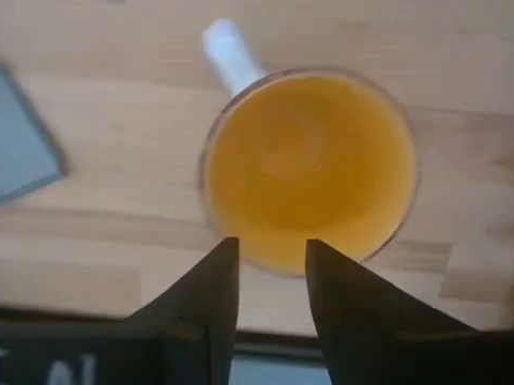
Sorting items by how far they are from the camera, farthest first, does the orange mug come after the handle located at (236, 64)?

no

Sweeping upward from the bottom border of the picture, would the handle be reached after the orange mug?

yes

